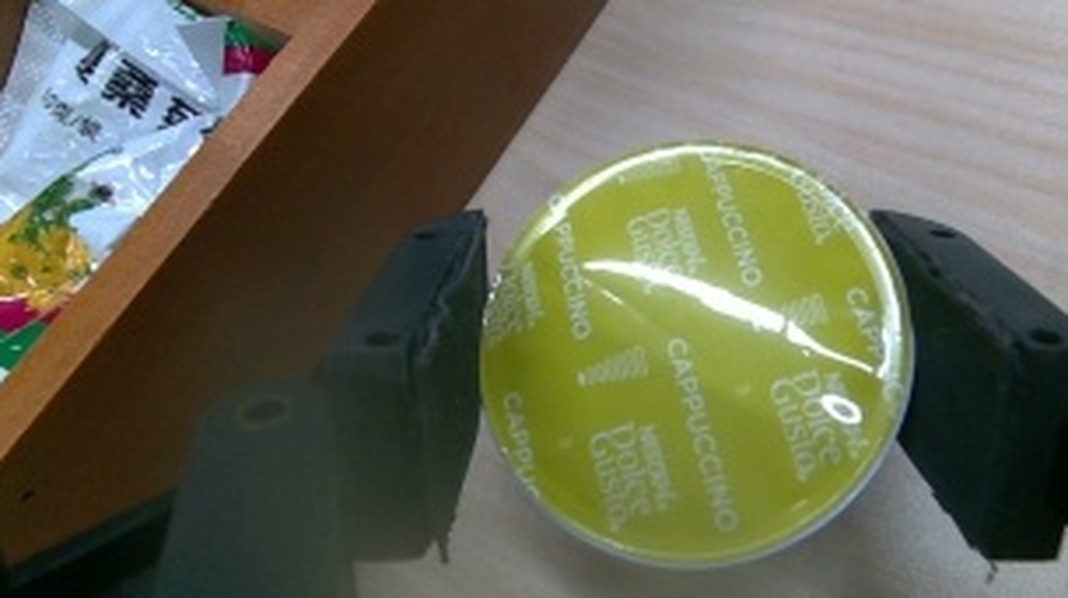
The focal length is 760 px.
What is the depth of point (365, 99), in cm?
10.9
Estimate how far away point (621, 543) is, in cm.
7.8
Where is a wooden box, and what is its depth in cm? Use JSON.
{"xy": [355, 148], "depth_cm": 11.2}
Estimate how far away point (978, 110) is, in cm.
14.1
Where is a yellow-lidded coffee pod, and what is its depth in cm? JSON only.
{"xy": [698, 351], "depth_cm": 8.2}
